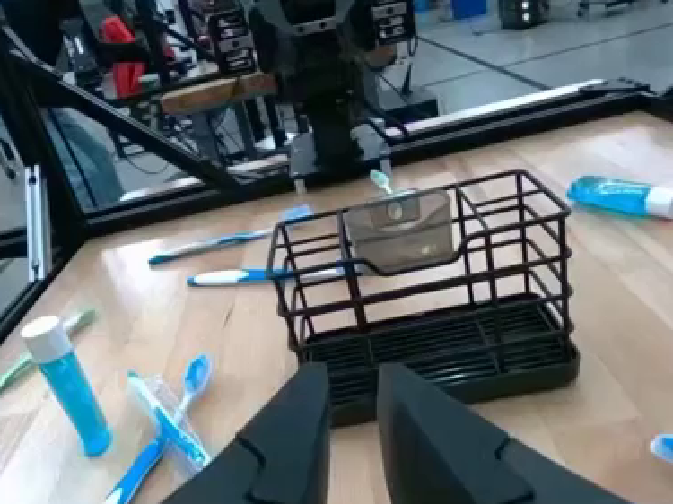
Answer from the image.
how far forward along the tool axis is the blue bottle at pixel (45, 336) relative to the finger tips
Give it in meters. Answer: 0.167 meters.
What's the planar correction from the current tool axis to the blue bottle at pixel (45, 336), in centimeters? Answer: Left: 14.0 centimeters, down: 6.8 centimeters.
